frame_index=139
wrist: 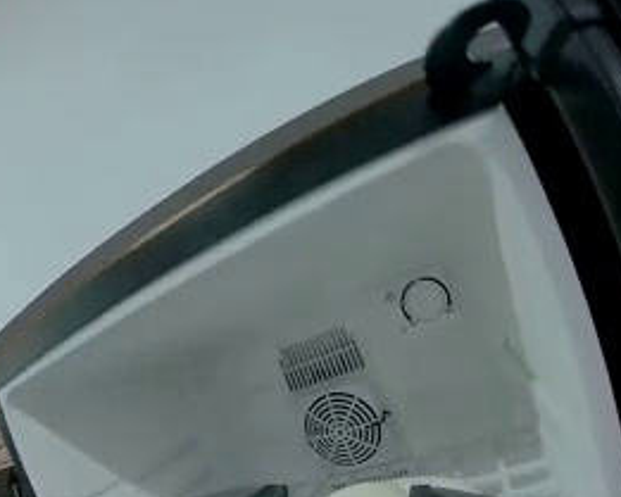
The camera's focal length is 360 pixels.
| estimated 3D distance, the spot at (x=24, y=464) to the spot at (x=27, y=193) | 62.1cm |
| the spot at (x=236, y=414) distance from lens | 37.1cm |
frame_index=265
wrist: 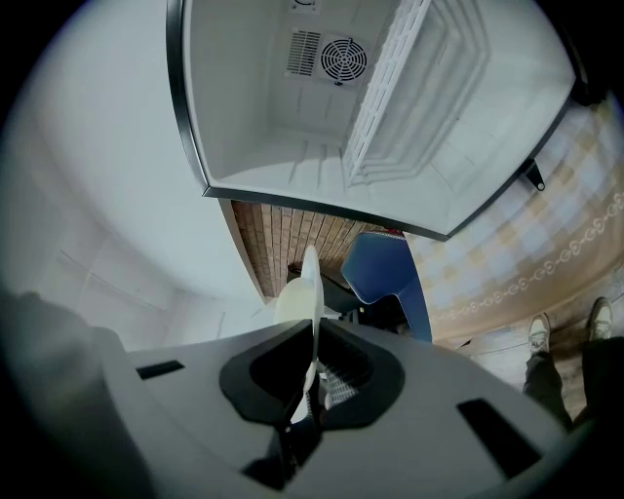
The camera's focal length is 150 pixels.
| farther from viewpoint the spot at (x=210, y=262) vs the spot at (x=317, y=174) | the spot at (x=210, y=262) |
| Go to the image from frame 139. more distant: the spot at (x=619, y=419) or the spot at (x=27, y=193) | the spot at (x=27, y=193) |
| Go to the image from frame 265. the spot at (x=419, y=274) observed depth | 33.6cm |
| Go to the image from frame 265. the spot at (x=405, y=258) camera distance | 59.2cm |
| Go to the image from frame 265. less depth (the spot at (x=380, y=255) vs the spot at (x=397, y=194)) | the spot at (x=397, y=194) |
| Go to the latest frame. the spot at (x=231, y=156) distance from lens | 17.8cm |
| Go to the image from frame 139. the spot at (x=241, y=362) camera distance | 37.2cm |
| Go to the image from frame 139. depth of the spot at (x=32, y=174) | 63.8cm |
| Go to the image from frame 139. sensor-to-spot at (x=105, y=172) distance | 55.6cm |
